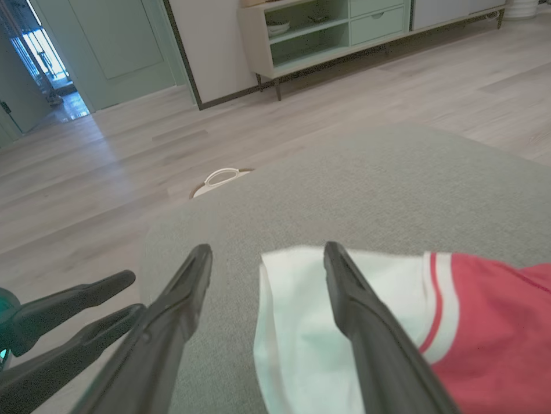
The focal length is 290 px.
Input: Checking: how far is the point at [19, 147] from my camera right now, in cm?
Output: 237.3 centimeters.
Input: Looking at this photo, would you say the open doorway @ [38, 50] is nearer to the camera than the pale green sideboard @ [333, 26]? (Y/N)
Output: N.
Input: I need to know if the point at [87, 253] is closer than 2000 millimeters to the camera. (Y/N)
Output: Y.
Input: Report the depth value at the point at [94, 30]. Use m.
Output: 2.391 meters.
